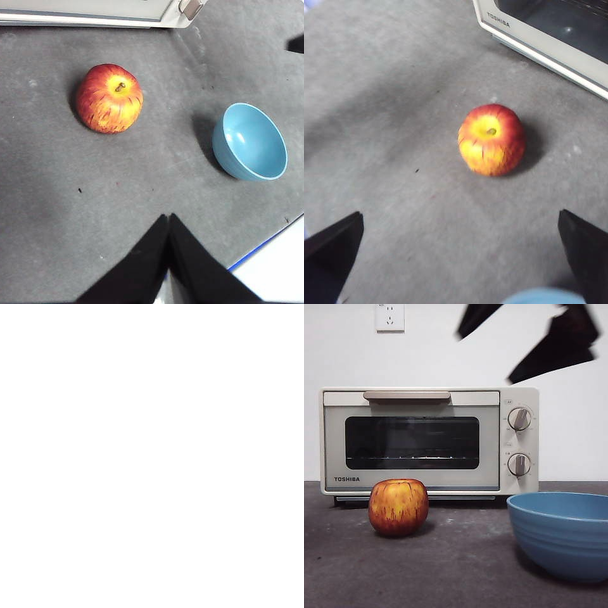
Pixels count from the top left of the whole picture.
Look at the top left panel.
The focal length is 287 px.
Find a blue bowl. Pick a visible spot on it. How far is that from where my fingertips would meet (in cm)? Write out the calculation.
Where the fingertips would meet: at (171, 221), depth ~ 12.3 cm
Blue bowl: at (251, 142), depth ~ 47.4 cm
Forward = object depth - fingertip depth = 47.4 - 12.3 = 35.1 cm
Right of the fingertips ~ 13.5 cm
Down from the fingertips ~ -4.5 cm
Straight-line distance = sqrt(forward**2 + right**2 + down**2) = sqrt(35.1**2 + 13.5**2 + (-4.5)**2) = 37.9 cm
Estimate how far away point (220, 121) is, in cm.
40.6
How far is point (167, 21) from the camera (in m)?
0.452
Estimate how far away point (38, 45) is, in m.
0.361
